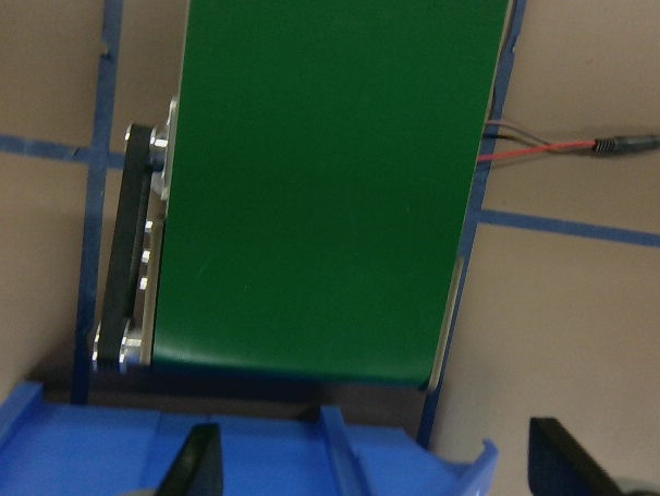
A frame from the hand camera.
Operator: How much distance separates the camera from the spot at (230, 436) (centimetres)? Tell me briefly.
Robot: It's about 31cm away.
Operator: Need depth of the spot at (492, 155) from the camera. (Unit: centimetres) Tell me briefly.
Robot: It's about 34cm away.
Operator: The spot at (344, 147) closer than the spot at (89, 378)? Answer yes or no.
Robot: Yes
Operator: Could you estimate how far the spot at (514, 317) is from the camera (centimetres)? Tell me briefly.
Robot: About 36cm.
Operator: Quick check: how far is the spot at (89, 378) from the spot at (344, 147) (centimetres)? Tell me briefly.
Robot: It's about 22cm.
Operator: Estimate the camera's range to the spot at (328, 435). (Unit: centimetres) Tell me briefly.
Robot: Depth: 32cm.
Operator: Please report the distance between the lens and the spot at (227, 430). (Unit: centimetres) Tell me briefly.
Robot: Estimated at 32cm.
